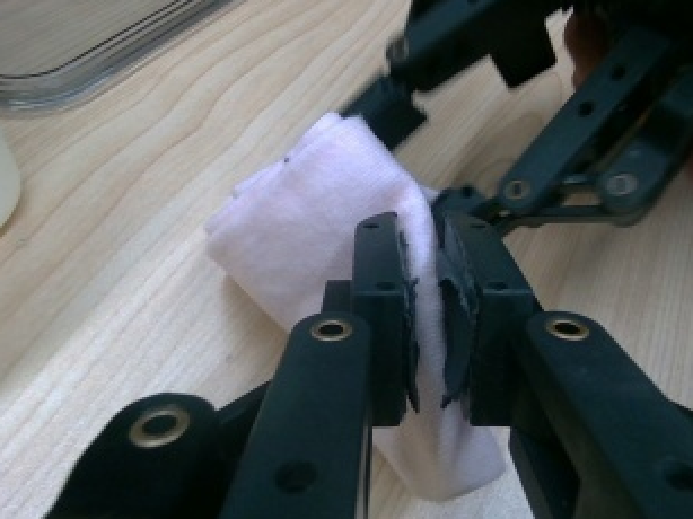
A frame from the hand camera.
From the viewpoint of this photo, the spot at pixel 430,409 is 9 cm away.
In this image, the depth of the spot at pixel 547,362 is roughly 6 cm.
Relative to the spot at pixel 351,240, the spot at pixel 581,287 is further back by 6 cm.
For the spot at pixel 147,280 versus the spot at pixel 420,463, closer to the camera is the spot at pixel 420,463.
